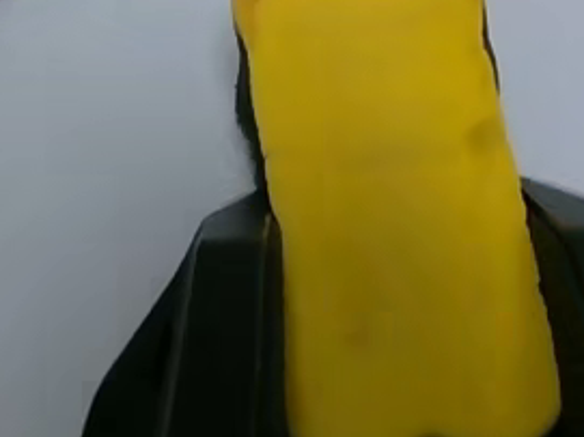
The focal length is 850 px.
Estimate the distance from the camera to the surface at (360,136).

92 mm

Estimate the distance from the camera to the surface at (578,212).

88 mm

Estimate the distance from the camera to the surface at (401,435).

79 mm

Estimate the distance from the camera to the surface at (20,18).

144 mm

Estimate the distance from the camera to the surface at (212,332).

72 mm

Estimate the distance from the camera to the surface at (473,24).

100 mm

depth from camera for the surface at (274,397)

70 mm

